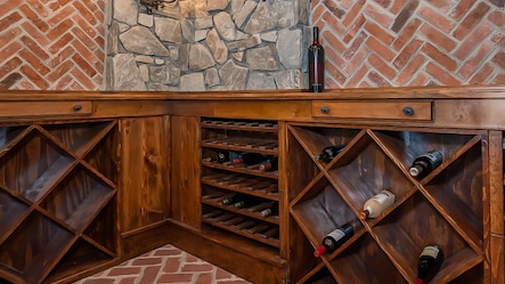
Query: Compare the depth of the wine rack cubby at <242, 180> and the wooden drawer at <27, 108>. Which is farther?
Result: wine rack cubby
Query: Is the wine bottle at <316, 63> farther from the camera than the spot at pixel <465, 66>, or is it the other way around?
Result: wine bottle at <316, 63>
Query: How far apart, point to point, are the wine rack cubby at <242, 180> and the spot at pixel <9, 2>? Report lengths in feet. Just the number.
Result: 4.7
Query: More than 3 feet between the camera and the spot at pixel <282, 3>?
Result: yes
